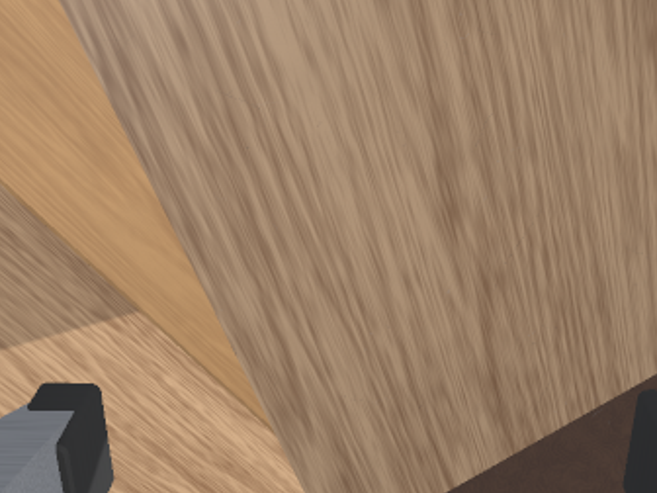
depth from camera for the spot at [77, 261] 41.5 in.
Let me know the depth of the spot at [306, 478]. 15.8 in.
how far past the spot at [57, 177] is the spot at [216, 345], depth-wise 2.2 in.
As seen in the photo, which lies farther from the camera: the spot at [151, 382] or the spot at [188, 90]? The spot at [151, 382].
How far away does the spot at [589, 177] sit from the point where this was shot? 15.0 in.
I need the actual distance from the spot at [151, 382] to the spot at [589, 177], not the on-screen one. 35.7 in.
